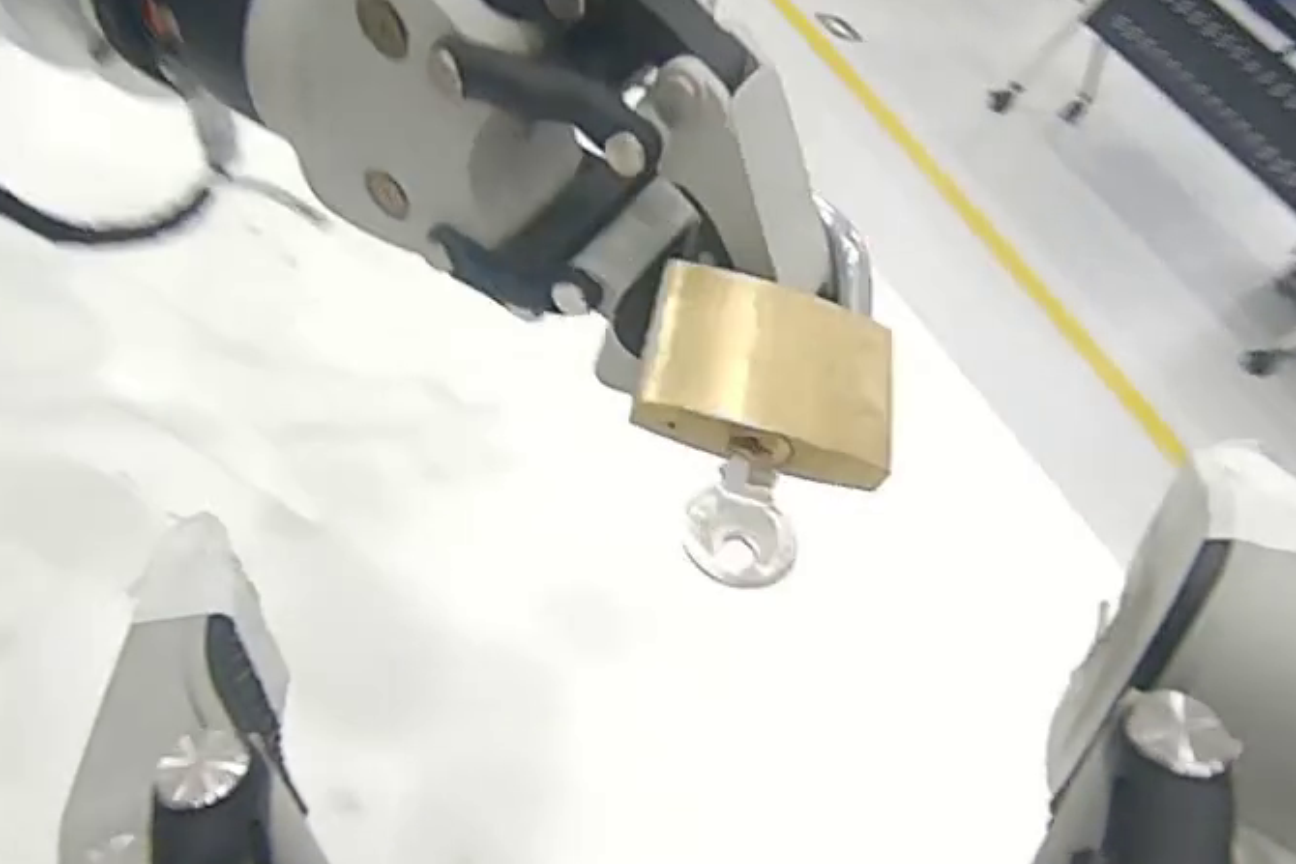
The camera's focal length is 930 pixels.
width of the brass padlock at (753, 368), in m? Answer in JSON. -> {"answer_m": 0.030}
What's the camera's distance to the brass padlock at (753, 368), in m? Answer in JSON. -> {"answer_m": 0.152}
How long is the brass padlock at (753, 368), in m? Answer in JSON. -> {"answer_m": 0.042}
